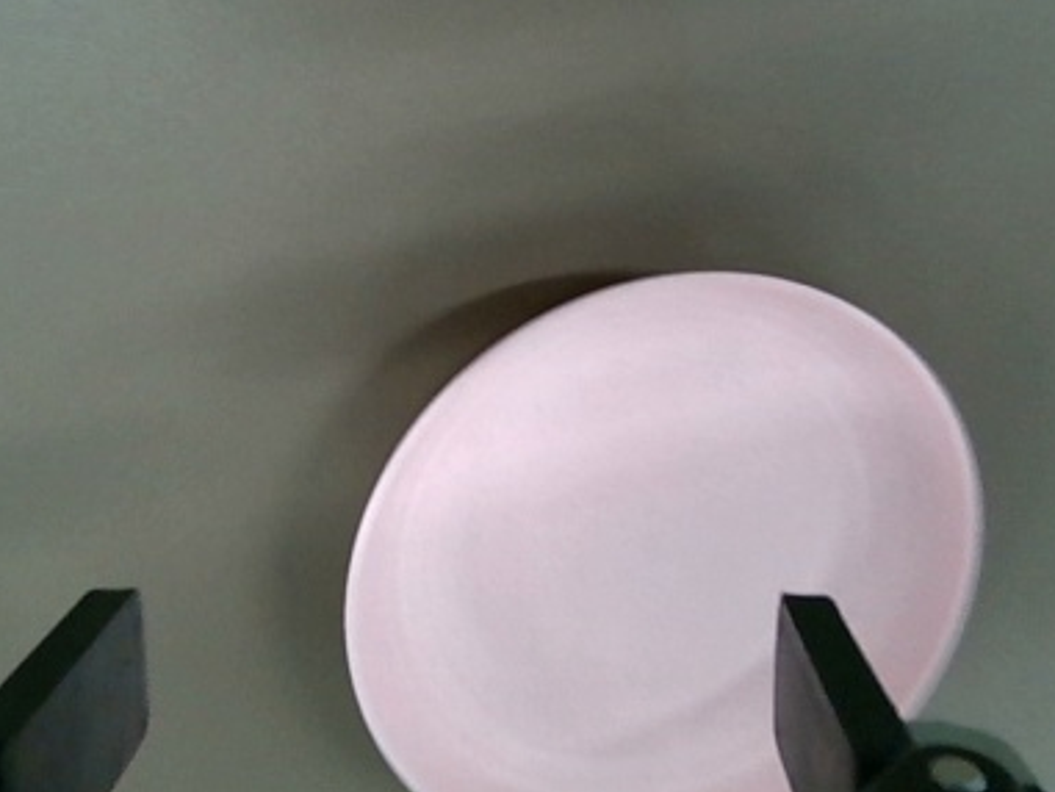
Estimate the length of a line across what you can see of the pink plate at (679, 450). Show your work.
Real size ≈ 19.9 cm
Opposite edges: (413, 787), (904, 347)
Apparent size = sqrt((904 - 413)^2 + (787 - 347)^2) = 659 px
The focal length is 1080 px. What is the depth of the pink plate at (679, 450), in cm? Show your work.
Depth = focal length * real size / apparent size = 1080 * 19.9 / 659 = 32.6 cm
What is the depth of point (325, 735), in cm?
34.6
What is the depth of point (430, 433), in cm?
30.6
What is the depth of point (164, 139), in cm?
29.3
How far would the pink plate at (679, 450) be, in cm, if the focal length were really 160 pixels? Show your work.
Depth = focal length * real size / apparent size = 160 * 19.9 / 659 = 4.8 cm
